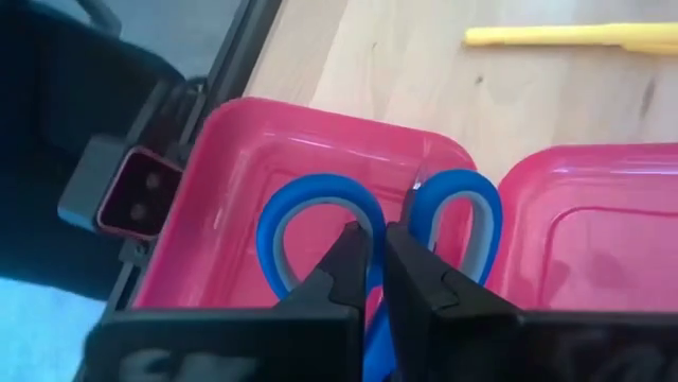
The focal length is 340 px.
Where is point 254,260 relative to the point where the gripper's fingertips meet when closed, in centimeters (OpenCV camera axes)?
(-5.5, 1.9, 7.4)

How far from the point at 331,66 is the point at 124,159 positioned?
12.9 cm

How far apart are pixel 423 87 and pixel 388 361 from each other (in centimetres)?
15.5

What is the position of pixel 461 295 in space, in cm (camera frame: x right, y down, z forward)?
(2.4, 2.0, 6.6)

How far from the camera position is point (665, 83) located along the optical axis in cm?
18.4

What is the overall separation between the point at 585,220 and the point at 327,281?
16.3 cm

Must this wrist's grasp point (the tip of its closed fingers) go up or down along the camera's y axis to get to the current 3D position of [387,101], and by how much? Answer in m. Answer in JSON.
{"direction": "up", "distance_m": 0.072}

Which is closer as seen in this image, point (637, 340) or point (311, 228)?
point (637, 340)

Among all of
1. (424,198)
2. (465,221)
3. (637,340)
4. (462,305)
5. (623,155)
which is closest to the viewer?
(637,340)

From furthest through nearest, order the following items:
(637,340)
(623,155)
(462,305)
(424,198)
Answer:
(623,155), (424,198), (462,305), (637,340)

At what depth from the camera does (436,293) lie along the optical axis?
67 mm

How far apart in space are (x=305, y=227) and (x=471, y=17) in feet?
0.538

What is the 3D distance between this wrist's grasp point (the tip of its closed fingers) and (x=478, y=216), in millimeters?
36

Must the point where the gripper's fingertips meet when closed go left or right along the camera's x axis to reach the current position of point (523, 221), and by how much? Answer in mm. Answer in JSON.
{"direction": "right", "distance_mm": 85}

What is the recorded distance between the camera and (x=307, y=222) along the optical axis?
18.3 centimetres

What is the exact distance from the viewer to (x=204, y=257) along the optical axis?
173mm

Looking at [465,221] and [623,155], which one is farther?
[623,155]

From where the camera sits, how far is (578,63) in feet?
0.637

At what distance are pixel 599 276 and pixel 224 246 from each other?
0.187 m

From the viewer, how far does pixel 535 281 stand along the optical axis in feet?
0.553

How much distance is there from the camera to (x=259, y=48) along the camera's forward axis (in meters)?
0.232

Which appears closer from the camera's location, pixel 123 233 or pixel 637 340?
pixel 637 340

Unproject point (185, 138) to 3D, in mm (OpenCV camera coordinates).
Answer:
(-88, -30, 199)

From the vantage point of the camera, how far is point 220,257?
0.178 meters

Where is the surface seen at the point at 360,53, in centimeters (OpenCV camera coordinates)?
(1.5, -8.7, 21.8)

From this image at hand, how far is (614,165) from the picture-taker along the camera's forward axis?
6.95 inches

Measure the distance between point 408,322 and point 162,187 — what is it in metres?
0.157
